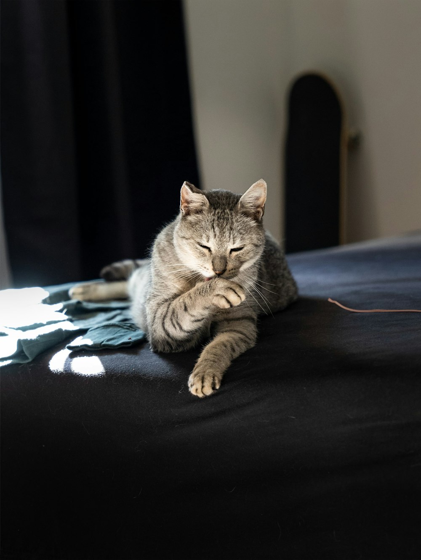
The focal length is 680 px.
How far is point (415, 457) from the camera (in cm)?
71.5
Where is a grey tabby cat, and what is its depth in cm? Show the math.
Position in the image: (204, 280)
Edge pixels: (150, 347), (265, 182)
Span in the image = √((265 - 150)² + (347 - 182)²) = 201 px
Real span ≈ 27.1 cm
Distance = focal length · real span / span in the image = 680 · 27.1 / 201 = 91.7 cm
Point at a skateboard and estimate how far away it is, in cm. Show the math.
Position in the image: (315, 164)
Edge pixels: (313, 248), (316, 72)
Span in the image = √((316 - 313)² + (248 - 72)²) = 176 px
Real span ≈ 57.1 cm
Distance = focal length · real span / span in the image = 680 · 57.1 / 176 = 220.6 cm
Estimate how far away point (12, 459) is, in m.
0.807
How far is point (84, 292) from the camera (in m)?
1.126
